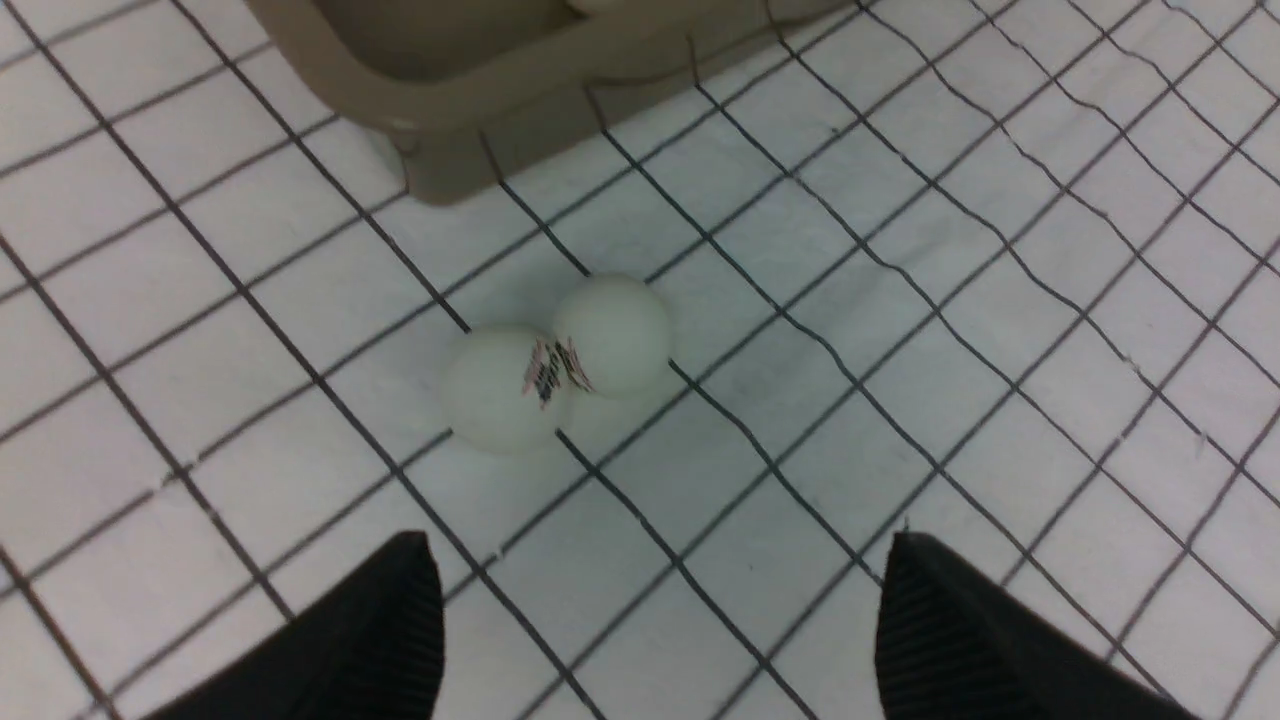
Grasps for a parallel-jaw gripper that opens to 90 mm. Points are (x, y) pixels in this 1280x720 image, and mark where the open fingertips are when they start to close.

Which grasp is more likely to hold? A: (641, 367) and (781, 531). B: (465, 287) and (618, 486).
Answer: B

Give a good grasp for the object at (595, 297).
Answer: [[512, 314], [602, 444]]

